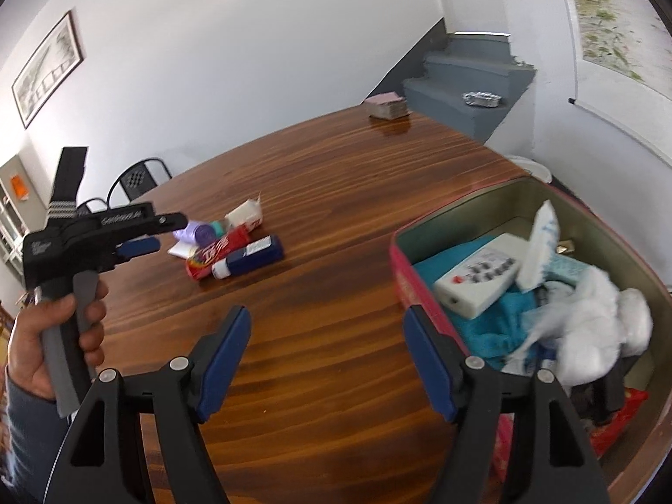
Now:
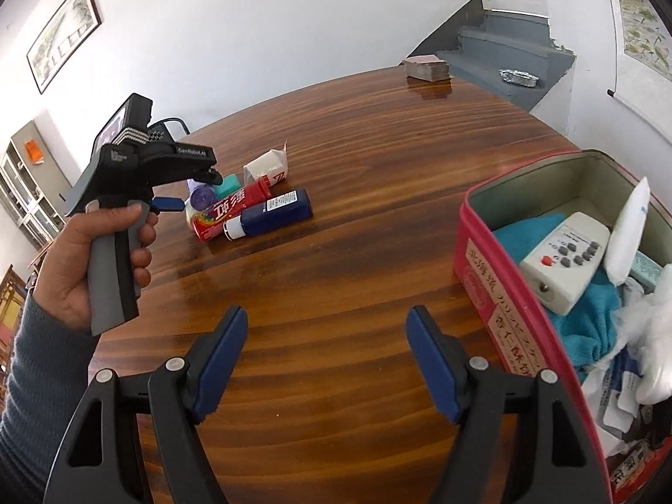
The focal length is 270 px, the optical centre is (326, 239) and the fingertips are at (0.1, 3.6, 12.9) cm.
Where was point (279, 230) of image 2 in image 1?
[258, 270]
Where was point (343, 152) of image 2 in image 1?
[310, 198]
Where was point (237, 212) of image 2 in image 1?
[222, 256]
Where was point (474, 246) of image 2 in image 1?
[400, 274]
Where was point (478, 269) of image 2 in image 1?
[405, 291]
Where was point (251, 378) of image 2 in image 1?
[242, 385]
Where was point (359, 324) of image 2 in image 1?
[324, 338]
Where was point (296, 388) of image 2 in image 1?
[277, 390]
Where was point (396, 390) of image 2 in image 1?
[354, 385]
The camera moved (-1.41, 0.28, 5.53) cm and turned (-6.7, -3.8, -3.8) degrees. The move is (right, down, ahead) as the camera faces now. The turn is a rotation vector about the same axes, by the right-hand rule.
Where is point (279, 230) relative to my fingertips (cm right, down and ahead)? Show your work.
Same point in image 1: (258, 270)
Lens distortion: small
Corrected for the turn = (258, 270) rotated by (6.7, 3.8, 3.8) degrees = (276, 234)
Parallax in y = 234 - 230 = 4 px, too small to triangulate
Depth by eye: about 25.3 cm
Right of the camera = (x - centre x) * depth / focal length = (279 - 326) * 25.3 / 270 = -4.4 cm
Down from the camera = (y - centre y) * depth / focal length = (230 - 239) * 25.3 / 270 = -0.8 cm
From the fingertips = (right, down, depth) - fingertips = (-4.4, -0.8, 25.3) - (0.1, 3.6, 12.9) = (-4.5, -4.4, 12.4) cm
Between the fingers? no
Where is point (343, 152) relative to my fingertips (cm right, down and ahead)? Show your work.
Same point in image 1: (310, 198)
Lens distortion: too large to triangulate
Depth by eye: about 32.5 cm
Right of the camera: about 2.2 cm
Down from the camera: about -10.9 cm
From the fingertips = (right, down, depth) - fingertips = (2.2, -10.9, 32.5) - (0.1, 3.6, 12.9) = (2.1, -14.5, 19.6) cm
Between the fingers? no
